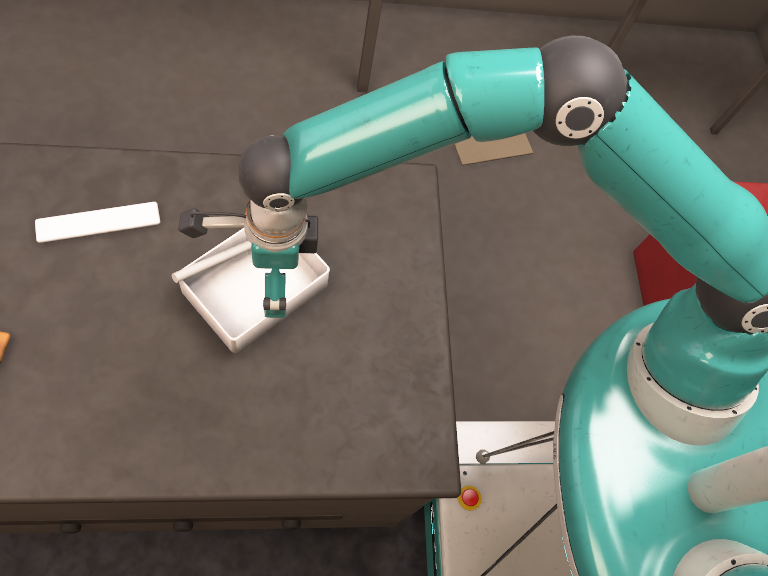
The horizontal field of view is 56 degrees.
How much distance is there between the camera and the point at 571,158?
2.07 m

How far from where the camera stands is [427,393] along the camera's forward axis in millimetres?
1179

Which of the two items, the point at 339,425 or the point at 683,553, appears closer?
the point at 683,553

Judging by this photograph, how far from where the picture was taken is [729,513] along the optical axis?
0.86 metres

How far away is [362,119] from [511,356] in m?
1.24

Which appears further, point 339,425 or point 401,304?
point 401,304

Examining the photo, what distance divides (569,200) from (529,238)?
181mm

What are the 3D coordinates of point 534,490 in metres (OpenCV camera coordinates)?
(0.300, 0.404, 1.436)

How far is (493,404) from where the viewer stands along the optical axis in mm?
1730

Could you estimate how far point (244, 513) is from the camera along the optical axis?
1287 millimetres

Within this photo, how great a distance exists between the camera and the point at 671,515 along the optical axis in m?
0.85

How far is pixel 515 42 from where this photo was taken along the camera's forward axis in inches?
87.77

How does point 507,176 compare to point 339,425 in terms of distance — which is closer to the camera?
point 339,425

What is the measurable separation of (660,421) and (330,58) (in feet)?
5.13

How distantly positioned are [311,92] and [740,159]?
128.9cm

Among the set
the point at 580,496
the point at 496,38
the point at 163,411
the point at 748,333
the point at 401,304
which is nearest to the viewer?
the point at 748,333

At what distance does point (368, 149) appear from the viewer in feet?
2.11

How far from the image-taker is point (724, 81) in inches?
89.71

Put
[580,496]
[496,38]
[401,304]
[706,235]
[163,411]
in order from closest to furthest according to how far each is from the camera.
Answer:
[706,235]
[580,496]
[163,411]
[401,304]
[496,38]

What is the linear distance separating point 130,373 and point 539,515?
823 millimetres

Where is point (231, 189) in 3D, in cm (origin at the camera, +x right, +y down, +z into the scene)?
(-27.3, -17.6, 128.9)

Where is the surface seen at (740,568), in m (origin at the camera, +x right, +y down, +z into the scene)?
(0.382, 0.301, 0.772)

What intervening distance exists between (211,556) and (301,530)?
193 mm
